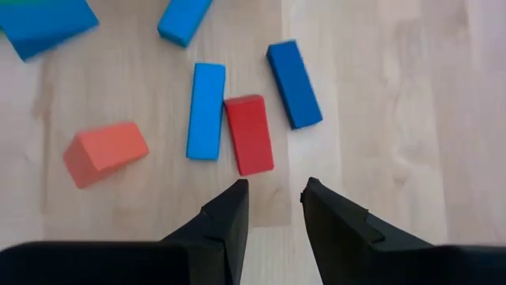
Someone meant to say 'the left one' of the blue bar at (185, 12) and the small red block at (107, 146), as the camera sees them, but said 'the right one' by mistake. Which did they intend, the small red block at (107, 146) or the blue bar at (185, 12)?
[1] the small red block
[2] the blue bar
1

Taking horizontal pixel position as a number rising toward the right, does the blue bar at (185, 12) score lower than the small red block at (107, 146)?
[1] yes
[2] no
2

